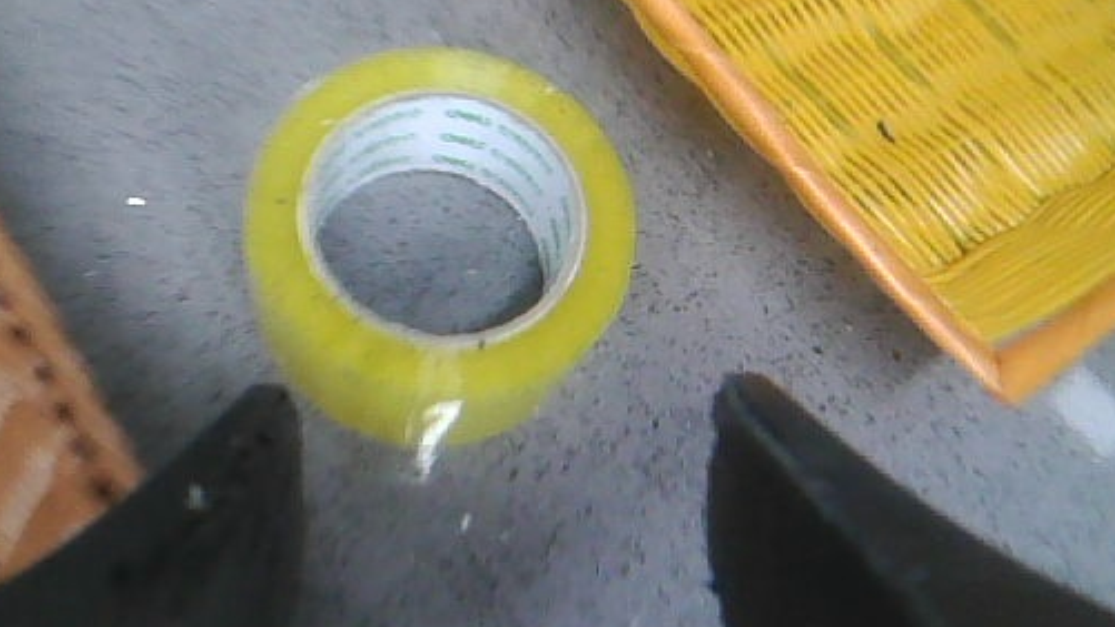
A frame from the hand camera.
Question: Edge to edge, how wide is the tape at 466,114 in mm?
Answer: About 108 millimeters

Question: the tape at 466,114 or the yellow basket at 964,98 nearer to camera
Answer: The tape

Question: Estimate the true distance between the yellow basket at 964,98 and the tape at 466,114. Measure in mm.
Answer: About 198 millimeters

